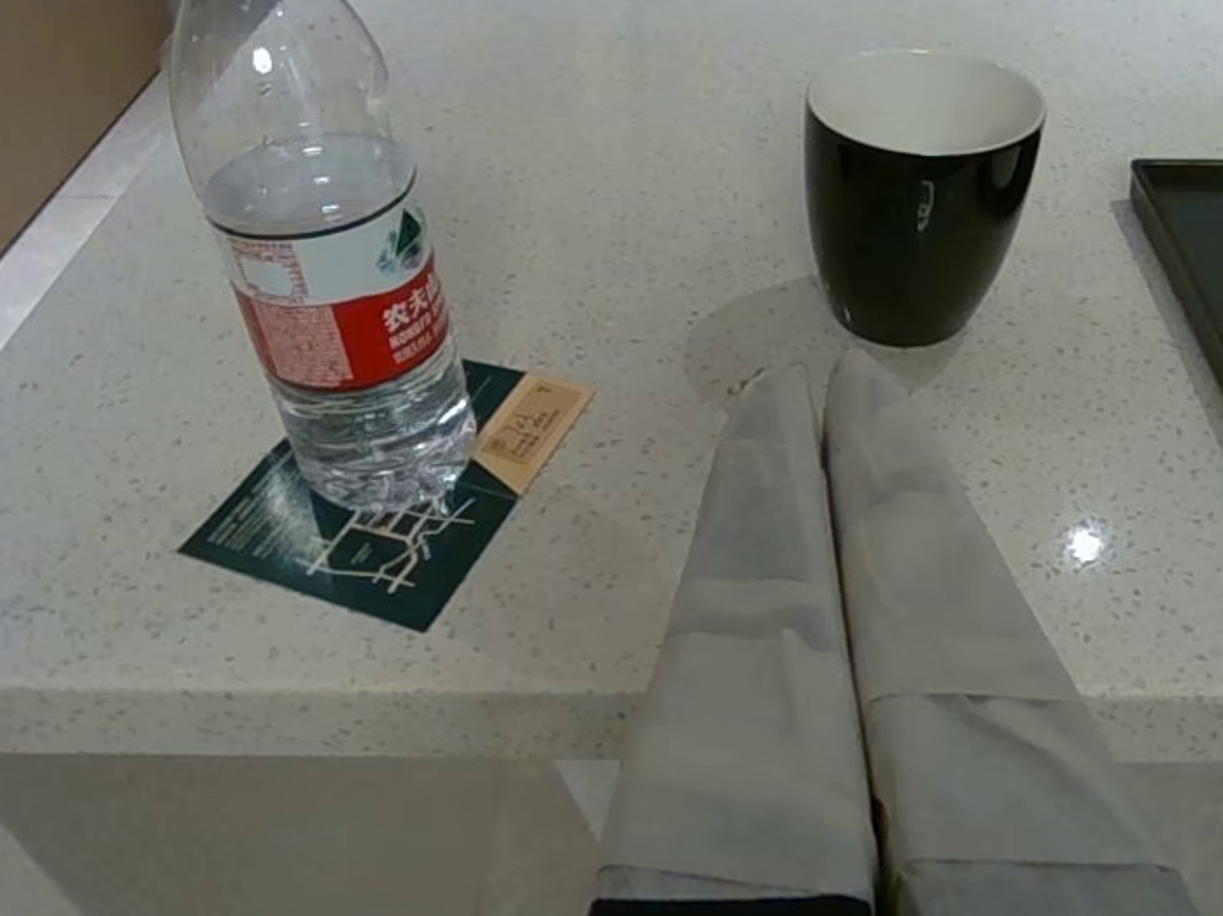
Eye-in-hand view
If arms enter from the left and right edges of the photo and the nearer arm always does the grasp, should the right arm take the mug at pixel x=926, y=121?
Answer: yes
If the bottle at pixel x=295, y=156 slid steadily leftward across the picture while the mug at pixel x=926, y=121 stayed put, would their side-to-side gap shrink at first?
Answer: no
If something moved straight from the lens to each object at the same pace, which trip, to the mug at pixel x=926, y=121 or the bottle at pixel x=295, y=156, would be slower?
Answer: the mug
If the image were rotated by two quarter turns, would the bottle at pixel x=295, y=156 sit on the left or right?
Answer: right
